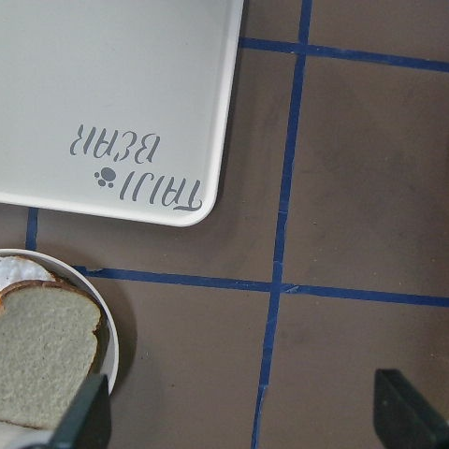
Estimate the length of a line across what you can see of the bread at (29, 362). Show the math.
Real size ≈ 14.3 cm
Opposite edges: (2, 420), (66, 284)
Apparent size = √((66 - 2)² + (420 - 284)²) = 150 px
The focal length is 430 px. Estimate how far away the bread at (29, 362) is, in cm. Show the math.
Distance = focal length × real size / apparent size = 430 × 14.3 / 150 = 41.0 cm
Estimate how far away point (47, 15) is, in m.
0.410
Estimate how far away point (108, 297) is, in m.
0.433
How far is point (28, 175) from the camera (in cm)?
41.8
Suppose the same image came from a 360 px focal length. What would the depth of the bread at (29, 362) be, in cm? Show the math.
Distance = focal length × real size / apparent size = 360 × 14.3 / 150 = 34.3 cm
